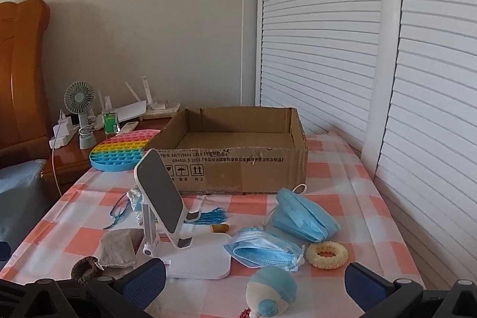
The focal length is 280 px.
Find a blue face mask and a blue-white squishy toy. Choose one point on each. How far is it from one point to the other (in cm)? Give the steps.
Blue face mask: pixel (254, 248), depth ≈ 30.2 cm
Blue-white squishy toy: pixel (270, 293), depth ≈ 23.5 cm
Offset across the image ≈ 3.3 cm
Depth offset = 30.2 − 23.5 = 6.7 cm
Straight-line distance = √(offset across the image² + depth offset²) = √(3.3² + 6.7²) = 7.5 cm
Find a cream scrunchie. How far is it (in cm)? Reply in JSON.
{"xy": [312, 254], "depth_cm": 30.7}
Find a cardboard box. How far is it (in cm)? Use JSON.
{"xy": [212, 150], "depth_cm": 39.4}
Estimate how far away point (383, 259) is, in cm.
30.9
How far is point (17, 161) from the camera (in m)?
0.72
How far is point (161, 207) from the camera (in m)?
0.26
